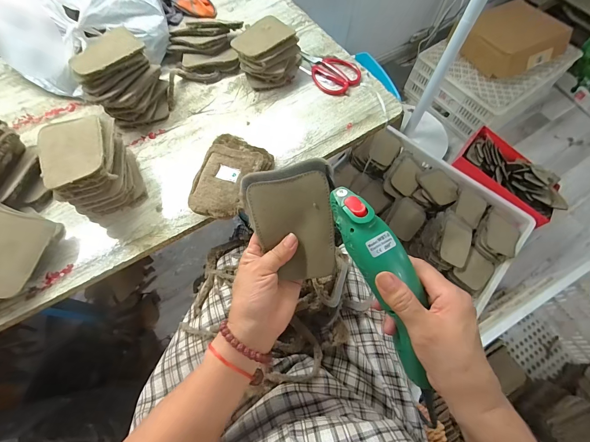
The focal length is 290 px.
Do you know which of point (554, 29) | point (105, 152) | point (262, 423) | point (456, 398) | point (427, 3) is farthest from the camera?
point (427, 3)

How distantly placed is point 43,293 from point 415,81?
4.882 feet

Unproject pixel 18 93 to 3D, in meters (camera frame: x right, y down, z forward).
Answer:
(-0.581, -0.267, 0.603)

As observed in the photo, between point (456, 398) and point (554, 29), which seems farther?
point (554, 29)

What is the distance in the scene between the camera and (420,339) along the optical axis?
22.9cm

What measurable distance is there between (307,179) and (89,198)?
33.1 centimetres

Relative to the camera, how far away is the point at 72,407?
25.42 inches

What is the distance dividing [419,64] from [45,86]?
1336 millimetres

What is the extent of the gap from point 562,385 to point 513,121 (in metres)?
1.144

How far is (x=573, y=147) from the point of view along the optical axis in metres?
1.312

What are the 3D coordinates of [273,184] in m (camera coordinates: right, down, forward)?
(-0.023, -0.038, 0.299)

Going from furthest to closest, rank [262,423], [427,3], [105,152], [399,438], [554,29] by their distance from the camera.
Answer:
1. [427,3]
2. [554,29]
3. [105,152]
4. [262,423]
5. [399,438]

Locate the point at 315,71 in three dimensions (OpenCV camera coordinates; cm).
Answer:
(4.4, -32.9, 63.1)

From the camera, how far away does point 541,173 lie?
40.60 inches

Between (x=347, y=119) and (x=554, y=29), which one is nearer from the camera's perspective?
(x=347, y=119)

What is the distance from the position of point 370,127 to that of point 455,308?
0.416 m

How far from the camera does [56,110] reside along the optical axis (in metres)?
0.582

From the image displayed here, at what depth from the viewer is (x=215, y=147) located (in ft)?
1.590

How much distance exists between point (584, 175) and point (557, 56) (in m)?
0.528

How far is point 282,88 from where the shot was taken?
614 mm

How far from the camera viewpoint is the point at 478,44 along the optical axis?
3.916 ft

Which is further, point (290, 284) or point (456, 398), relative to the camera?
point (290, 284)

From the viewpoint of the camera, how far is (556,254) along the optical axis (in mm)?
1027
